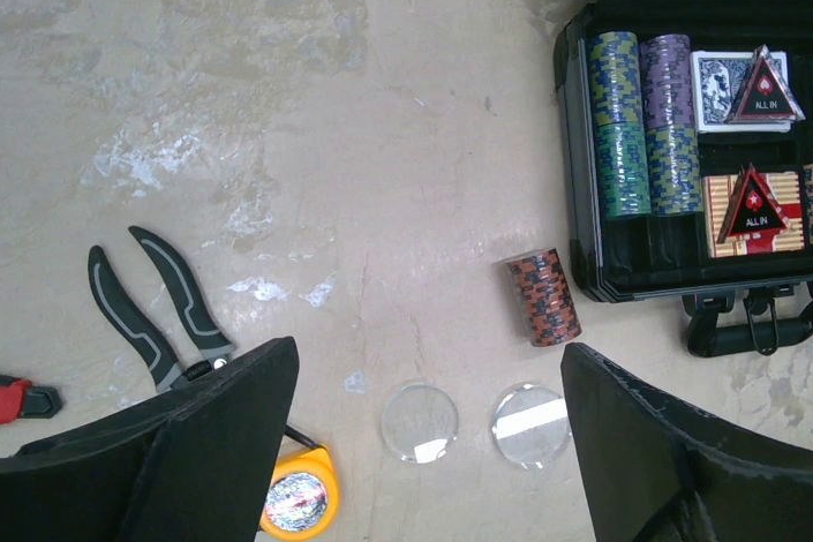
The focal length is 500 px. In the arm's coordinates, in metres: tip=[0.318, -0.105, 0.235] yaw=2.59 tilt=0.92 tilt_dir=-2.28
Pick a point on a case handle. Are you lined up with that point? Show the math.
Case handle: at (761, 337)
Where the gripper would land if lowered straight down: (381, 318)
Error right in the picture ~ 0.316 m
Error up in the picture ~ -0.017 m
Picture right, in the arm's axes = (cos(yaw), sin(yaw)) = (cos(2.59), sin(2.59)) = (-0.852, 0.524)
Picture up, in the arm's axes = (-sin(yaw), cos(yaw)) = (-0.524, -0.852)
Move = error right * picture right + error up * picture up = 0.316 * (-0.852, 0.524) + (-0.017) * (-0.524, -0.852) = (-0.260, 0.180) m
New position = tip + move = (0.318, -0.105) + (-0.260, 0.180) = (0.058, 0.075) m
Length of the move = sqrt((-0.260)**2 + 0.180**2) = 0.316 m
Lined up (within 0.02 m)? 0.316 >= 0.02, so no
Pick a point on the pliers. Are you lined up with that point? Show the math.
Pliers: at (126, 317)
Where the gripper would land if lowered straight down: (381, 318)
Error right in the picture ~ -0.167 m
Error up in the picture ~ 0.001 m
Picture right, in the arm's axes = (cos(yaw), sin(yaw)) = (cos(2.59), sin(2.59)) = (-0.852, 0.524)
Picture up, in the arm's axes = (-sin(yaw), cos(yaw)) = (-0.524, -0.852)
Move = error right * picture right + error up * picture up = -0.167 * (-0.852, 0.524) + 0.001 * (-0.524, -0.852) = (0.142, -0.088) m
New position = tip + move = (0.318, -0.105) + (0.142, -0.088) = (0.460, -0.193) m
Length of the move = sqrt(0.142**2 + (-0.088)**2) = 0.167 m
Lined up (within 0.02 m)? 0.167 >= 0.02, so no
